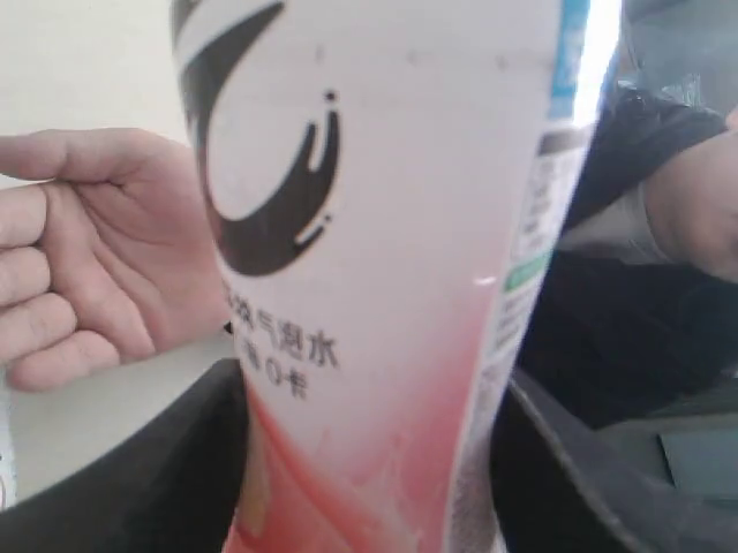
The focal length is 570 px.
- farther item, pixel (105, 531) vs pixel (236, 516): Pixel (236, 516)
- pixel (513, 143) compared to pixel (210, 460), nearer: Pixel (513, 143)
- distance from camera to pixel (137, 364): 365 mm
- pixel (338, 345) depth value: 74 mm
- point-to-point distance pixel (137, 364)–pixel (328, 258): 335 mm
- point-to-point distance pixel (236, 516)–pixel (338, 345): 48 mm
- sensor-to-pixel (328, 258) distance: 69 mm
